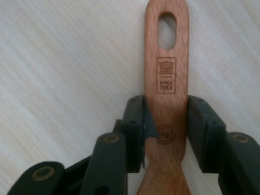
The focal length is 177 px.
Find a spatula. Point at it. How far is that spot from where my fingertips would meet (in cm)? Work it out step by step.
Where the fingertips would meet: pixel (162, 107), depth ≈ 11.2 cm
Spatula: pixel (166, 49), depth ≈ 9.3 cm
Forward = object depth − fingertip depth = 9.3 − 11.2 = -1.9 cm
Right of the fingertips ≈ 0.0 cm
Down from the fingertips ≈ -3.2 cm
Distance = √(forward² + right² + down²) = √((-1.9)² + 0.0² + (-3.2)²) = 3.7 cm
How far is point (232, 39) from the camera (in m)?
0.110
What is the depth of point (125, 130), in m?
0.073
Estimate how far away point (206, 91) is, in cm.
11.4
